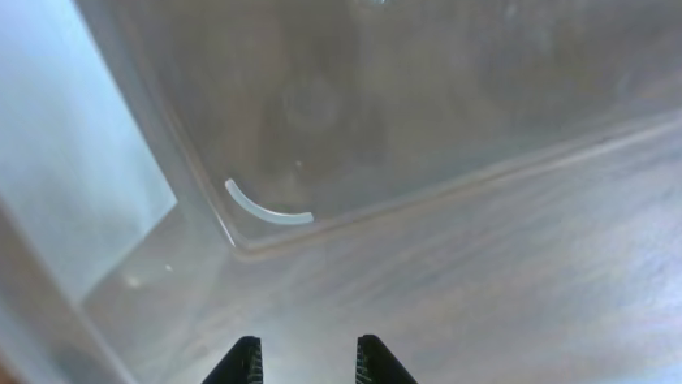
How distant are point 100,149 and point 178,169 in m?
0.033

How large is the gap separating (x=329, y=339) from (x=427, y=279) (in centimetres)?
5.5

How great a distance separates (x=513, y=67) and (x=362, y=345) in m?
0.122

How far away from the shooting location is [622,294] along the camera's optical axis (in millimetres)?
196

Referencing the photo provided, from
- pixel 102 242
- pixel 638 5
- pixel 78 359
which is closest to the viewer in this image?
pixel 638 5

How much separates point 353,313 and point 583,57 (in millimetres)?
138

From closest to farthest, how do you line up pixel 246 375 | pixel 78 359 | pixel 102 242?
pixel 246 375, pixel 102 242, pixel 78 359

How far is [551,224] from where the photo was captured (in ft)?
0.600

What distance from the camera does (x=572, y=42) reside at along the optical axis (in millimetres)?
158

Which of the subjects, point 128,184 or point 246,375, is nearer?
point 246,375

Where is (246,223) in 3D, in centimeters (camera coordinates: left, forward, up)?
(4.1, 17.9, -1.3)

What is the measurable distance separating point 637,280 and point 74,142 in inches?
9.77

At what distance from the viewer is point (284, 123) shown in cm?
16.5

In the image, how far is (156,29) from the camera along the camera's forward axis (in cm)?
15.2

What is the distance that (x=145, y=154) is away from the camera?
168mm

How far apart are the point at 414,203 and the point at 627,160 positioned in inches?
3.33

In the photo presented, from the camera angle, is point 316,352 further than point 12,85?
Yes

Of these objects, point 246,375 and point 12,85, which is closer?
point 246,375

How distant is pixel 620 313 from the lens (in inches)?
7.86

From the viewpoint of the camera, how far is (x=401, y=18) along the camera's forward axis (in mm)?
153

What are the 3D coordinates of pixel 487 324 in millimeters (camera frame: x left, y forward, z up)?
(-68, 200, -62)

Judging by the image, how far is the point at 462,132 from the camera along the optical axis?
16.8 cm

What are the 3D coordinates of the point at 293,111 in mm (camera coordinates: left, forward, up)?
(19, 163, 31)
